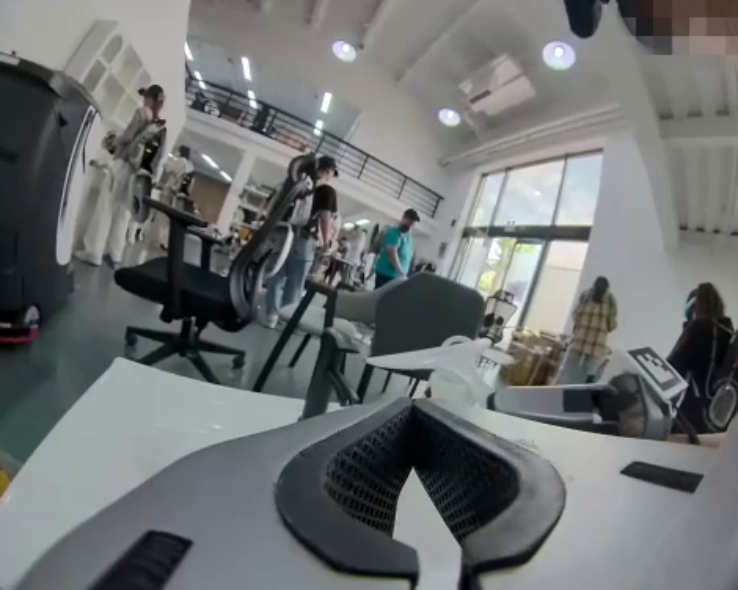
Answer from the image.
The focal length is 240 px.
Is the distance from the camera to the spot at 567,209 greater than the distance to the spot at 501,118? no
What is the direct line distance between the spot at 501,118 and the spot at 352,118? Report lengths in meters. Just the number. 3.80
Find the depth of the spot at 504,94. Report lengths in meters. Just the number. 3.36
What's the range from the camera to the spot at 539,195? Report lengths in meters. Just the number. 3.92
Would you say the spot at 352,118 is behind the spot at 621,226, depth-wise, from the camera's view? yes
